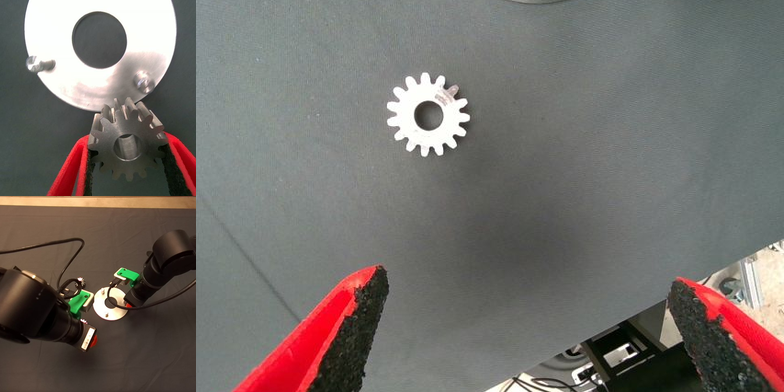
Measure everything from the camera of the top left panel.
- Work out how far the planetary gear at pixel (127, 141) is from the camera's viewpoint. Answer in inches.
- approximately 3.6 inches
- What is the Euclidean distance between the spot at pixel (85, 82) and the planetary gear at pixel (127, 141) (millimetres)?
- approximately 83 millimetres
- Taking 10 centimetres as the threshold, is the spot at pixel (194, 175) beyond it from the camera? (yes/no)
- no
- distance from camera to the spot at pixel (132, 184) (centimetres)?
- approximately 19.7 centimetres
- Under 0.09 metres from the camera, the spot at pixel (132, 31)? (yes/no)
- no
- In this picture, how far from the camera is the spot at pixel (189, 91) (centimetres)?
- approximately 15.3 centimetres
